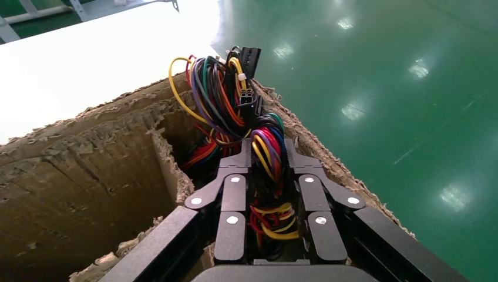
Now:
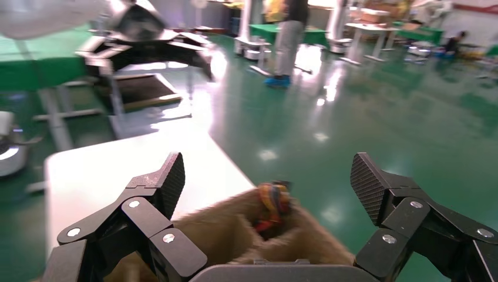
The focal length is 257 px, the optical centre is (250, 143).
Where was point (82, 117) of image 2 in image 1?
[51, 18]
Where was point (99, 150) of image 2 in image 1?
[27, 48]
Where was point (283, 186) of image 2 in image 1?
[242, 58]
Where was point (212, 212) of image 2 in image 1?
[75, 133]
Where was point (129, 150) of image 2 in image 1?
[69, 44]
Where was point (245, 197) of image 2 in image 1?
[159, 91]
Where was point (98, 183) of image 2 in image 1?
[25, 93]
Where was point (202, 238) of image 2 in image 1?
[83, 183]
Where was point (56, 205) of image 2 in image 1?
out of view
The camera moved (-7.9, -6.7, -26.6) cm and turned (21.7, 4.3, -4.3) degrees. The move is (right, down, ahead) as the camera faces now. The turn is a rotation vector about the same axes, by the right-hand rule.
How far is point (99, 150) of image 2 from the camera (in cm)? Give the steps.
Match in image 1: (27, 48)
Lens distortion: small
With the camera's turn undone = (27, 48) rotated by (-21.7, -4.3, 4.3) degrees = (14, 130)
Parallax in x = 14 - 99 = -85 px
Pixels from centre = 14 - 250 = -236 px
Depth = (focal length × move right - pixels from centre × move ahead) / parallax = (257 × (-7.9) - (-236) × (-26.6)) / (-85) = (-2030.3 - 6277.6) / (-85) = -8307.9 / (-85) = 97.7 cm
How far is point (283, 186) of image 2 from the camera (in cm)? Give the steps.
Match in image 1: (242, 58)
Lens distortion: small
With the camera's turn undone = (242, 58) rotated by (-21.7, -4.3, 4.3) degrees = (226, 157)
Parallax in x = 226 - 283 = -57 px
Pixels from centre = 226 - 250 = -24 px
Depth = (focal length × move right - pixels from centre × move ahead) / parallax = (257 × (-7.9) - (-24) × (-26.6)) / (-57) = (-2030.3 - 638.4) / (-57) = -2668.7 / (-57) = 46.8 cm
